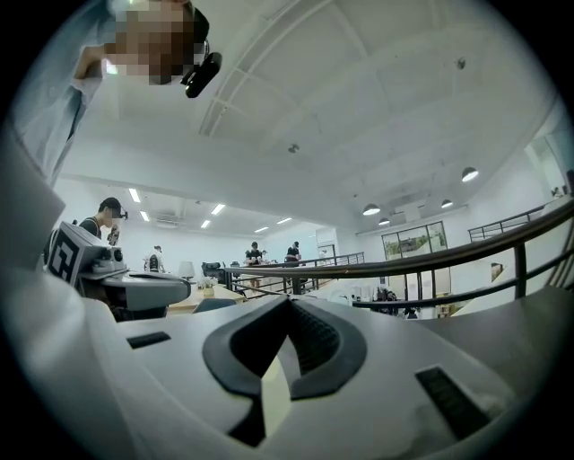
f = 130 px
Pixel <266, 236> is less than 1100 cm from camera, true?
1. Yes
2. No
1
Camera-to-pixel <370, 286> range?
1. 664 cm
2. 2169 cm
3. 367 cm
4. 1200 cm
1
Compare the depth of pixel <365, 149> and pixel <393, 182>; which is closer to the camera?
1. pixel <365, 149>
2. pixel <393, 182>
1
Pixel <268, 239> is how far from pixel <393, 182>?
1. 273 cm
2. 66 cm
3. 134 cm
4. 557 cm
4
